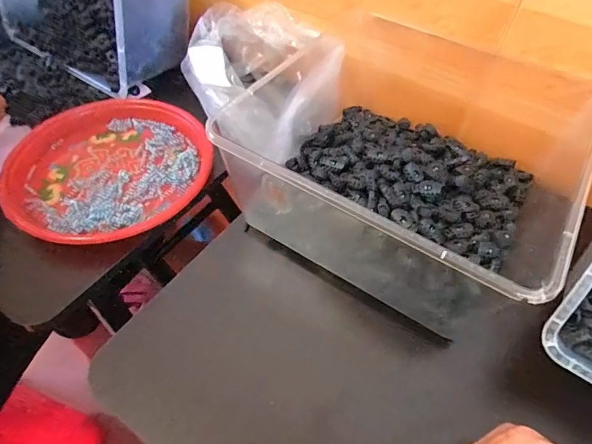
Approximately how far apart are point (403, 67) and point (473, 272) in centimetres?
36.0

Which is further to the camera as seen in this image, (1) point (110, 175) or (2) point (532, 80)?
(1) point (110, 175)

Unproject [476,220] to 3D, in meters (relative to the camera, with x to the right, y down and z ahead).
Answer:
(0.174, -0.002, 0.397)

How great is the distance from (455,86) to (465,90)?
0.044ft

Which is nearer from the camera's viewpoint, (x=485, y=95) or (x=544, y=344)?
(x=544, y=344)

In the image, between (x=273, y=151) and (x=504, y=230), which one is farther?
(x=273, y=151)

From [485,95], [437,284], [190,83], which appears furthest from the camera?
[190,83]

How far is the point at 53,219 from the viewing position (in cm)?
46.2

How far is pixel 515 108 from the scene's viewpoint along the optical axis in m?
0.484

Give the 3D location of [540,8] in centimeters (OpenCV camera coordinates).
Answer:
(24.8, -21.6, 41.3)

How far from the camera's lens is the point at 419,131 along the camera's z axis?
538mm

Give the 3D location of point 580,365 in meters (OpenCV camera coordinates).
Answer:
(0.222, 0.112, 0.323)

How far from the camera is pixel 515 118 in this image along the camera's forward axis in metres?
0.491

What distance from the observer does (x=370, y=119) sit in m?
0.568

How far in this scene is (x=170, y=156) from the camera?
20.87 inches

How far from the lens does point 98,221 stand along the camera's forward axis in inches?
18.27

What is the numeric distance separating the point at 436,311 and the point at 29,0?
864 millimetres

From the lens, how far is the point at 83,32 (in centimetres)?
62.8

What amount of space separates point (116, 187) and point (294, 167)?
219 millimetres

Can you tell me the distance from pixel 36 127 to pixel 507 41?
0.588 meters

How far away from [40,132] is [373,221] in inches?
18.68

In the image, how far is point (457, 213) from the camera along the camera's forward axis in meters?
0.402

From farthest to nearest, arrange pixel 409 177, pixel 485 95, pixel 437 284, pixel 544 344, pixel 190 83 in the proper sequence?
pixel 190 83, pixel 485 95, pixel 409 177, pixel 437 284, pixel 544 344
